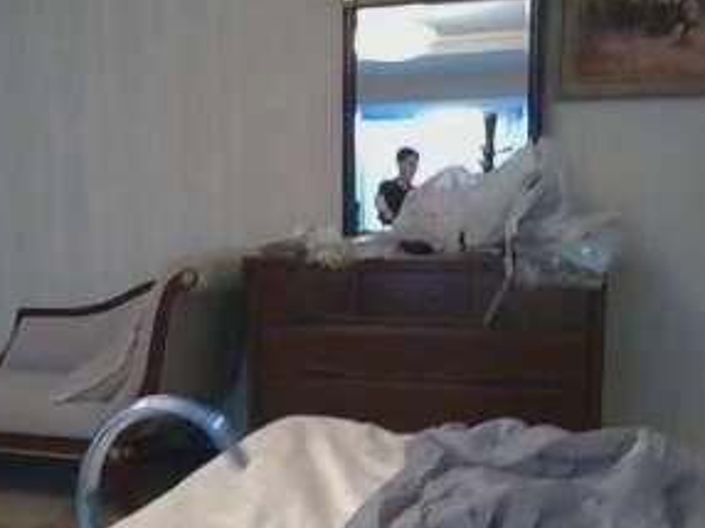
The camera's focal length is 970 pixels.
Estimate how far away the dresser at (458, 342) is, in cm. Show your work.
Real span ≈ 113.2 cm
Edge pixels: (250, 338), (603, 346)
Span in the image = sqrt((603 - 250)^2 + (346 - 338)^2) = 353 px
Distance = focal length * real span / span in the image = 970 * 113.2 / 353 = 311.1 cm
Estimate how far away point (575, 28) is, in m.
3.246
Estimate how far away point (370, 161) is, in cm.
350.1
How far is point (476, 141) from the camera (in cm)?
338.2
